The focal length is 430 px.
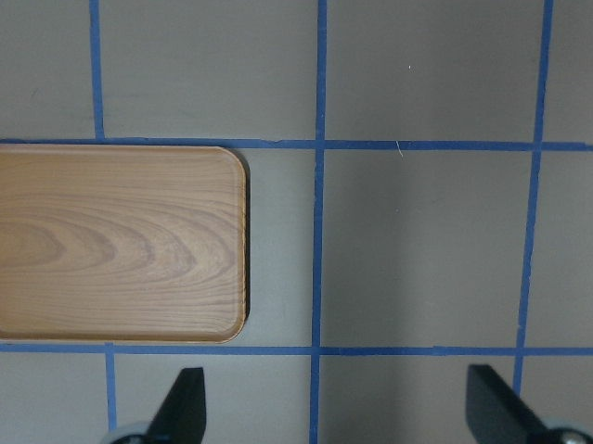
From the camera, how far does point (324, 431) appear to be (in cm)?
52.0

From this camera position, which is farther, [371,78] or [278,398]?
[278,398]

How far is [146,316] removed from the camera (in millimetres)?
501

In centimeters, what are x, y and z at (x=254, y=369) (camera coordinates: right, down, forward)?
(-4.9, 17.5, 51.0)

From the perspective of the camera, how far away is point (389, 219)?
1.600 feet

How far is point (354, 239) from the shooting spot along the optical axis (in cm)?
49.1

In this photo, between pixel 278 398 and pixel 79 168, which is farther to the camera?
pixel 278 398

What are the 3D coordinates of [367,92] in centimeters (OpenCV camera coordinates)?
(7.7, -14.2, 47.1)

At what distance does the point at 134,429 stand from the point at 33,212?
11.11 inches

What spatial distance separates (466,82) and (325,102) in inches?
6.11

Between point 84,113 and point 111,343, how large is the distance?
264 millimetres

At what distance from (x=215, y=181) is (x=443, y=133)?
258mm

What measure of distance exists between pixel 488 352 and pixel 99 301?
0.459 metres

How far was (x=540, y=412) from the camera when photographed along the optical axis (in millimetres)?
516

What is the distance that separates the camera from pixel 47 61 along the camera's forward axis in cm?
46.7

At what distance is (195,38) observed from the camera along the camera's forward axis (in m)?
0.465

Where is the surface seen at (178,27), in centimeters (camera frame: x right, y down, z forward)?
(-12.6, -20.9, 46.3)

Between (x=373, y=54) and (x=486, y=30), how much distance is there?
0.124 m

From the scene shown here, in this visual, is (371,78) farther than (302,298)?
No

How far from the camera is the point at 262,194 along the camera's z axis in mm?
485

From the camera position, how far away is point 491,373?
0.450 ft
